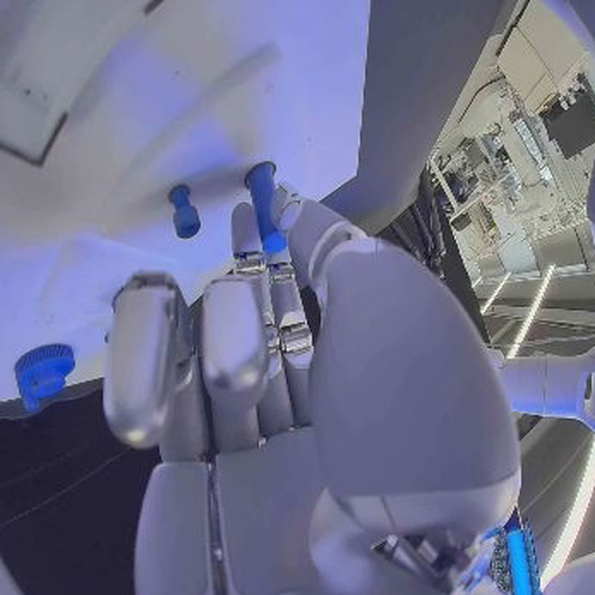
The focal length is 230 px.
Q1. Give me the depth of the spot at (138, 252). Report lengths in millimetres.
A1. 128 millimetres.

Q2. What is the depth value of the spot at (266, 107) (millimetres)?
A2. 101 millimetres.

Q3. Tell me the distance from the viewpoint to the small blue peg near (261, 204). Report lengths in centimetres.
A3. 13 centimetres.

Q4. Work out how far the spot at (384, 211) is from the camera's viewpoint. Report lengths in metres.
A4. 0.45 metres.

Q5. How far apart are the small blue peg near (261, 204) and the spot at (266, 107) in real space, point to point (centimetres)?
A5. 4 centimetres.

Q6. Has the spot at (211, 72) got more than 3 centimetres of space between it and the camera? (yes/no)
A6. Yes.

